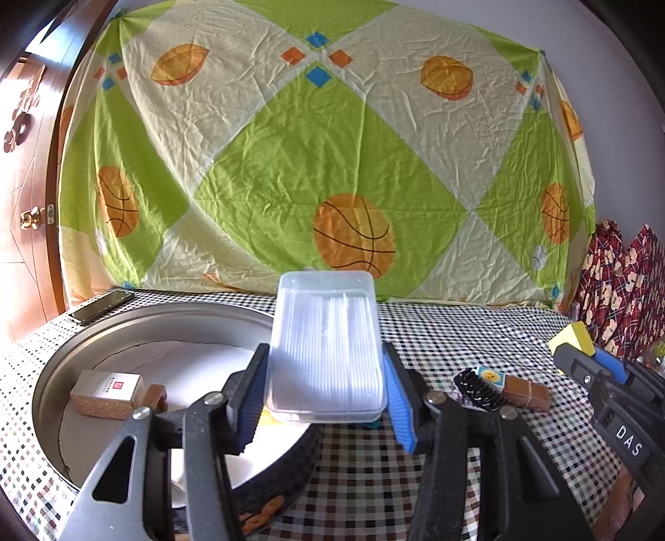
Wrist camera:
<question>Distance from camera to pixel (482, 228): does it exceed 10 in? (Y/N)</question>
<answer>Y.</answer>
<question>Distance, pixel (210, 254) to pixel (253, 416)? (in inches) No need to be exact.</question>
<answer>Around 18 in.</answer>
<question>closer one? pixel (177, 133) / pixel (336, 306)</question>
<answer>Pixel (336, 306).</answer>
<question>Is pixel (535, 292) nearer than 10 in to the camera or not? (Y/N)</question>
<answer>N.</answer>
<question>Let me know the depth of pixel (455, 165). (in inches) No need to be exact.</question>
<answer>Around 16 in.</answer>
